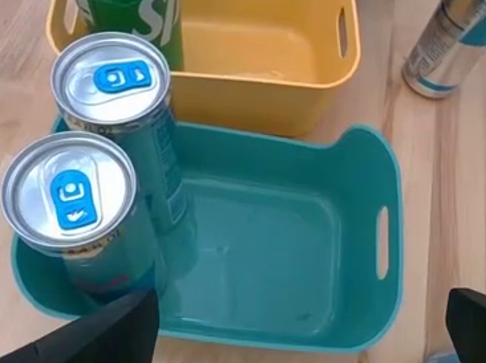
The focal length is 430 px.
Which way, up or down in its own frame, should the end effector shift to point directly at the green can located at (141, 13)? up
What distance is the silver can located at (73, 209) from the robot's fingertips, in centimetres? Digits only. 11.3
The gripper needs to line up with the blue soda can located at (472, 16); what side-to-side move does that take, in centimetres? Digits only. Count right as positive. 13.9
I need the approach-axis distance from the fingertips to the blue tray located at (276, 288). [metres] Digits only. 0.182
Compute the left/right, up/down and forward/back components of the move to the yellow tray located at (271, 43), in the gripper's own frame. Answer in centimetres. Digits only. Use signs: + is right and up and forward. [-1.1, 8.7, 33.3]
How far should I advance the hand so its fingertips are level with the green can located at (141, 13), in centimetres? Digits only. 20.0
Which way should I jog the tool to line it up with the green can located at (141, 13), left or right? left
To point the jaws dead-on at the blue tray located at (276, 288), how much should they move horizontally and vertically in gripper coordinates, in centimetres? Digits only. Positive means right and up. [-0.6, -8.7]
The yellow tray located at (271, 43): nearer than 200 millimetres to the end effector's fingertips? No
